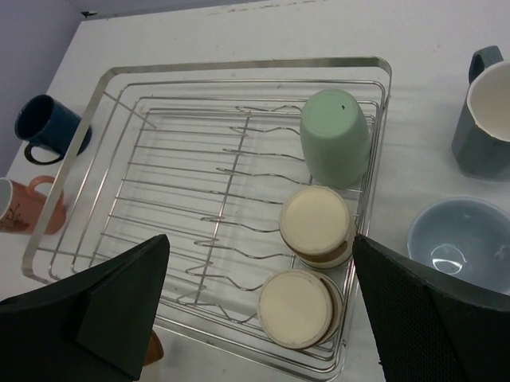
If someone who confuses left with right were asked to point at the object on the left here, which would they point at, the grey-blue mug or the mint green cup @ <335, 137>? the grey-blue mug
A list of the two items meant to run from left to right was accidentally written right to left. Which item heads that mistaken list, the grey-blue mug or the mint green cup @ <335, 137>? the grey-blue mug
